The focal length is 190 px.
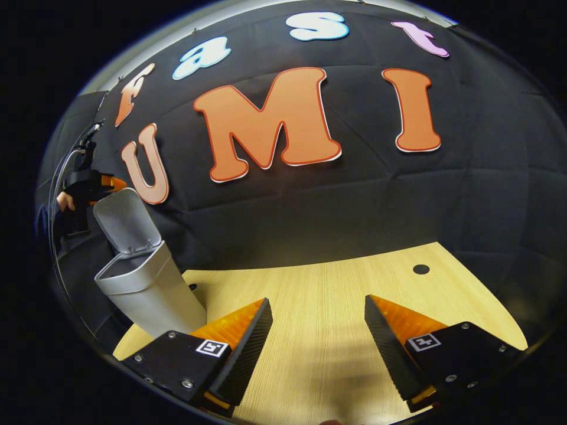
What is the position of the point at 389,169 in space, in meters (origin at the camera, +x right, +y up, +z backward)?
(0.290, 0.141, -0.460)

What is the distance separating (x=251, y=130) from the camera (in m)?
0.466

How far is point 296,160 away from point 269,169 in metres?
0.082

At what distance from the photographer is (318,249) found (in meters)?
0.619

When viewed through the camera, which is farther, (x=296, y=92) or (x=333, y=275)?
(x=333, y=275)

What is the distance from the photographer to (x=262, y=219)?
59.3 centimetres

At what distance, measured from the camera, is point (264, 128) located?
0.460m

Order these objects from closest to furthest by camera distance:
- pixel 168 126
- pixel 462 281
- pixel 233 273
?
pixel 462 281
pixel 168 126
pixel 233 273

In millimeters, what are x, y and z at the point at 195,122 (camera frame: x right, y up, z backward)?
(-275, 304, -473)

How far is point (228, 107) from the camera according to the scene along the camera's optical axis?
0.440 meters

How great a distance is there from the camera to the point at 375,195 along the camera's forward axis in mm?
503

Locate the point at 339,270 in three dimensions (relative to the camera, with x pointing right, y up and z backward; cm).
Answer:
(17.9, -21.5, -58.1)

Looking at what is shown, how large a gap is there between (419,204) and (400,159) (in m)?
0.181

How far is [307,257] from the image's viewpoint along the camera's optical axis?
2.103 ft

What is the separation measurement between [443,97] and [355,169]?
41.2 cm

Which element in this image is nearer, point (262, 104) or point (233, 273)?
point (262, 104)

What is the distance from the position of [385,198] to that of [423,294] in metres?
0.334

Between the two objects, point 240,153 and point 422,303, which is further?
point 240,153

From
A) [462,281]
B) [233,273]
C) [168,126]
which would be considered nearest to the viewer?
[462,281]

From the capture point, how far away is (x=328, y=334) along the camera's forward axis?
34.4cm

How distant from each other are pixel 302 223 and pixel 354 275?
24.7 cm

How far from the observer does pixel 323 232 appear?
1.922 feet

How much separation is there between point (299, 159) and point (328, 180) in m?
0.103
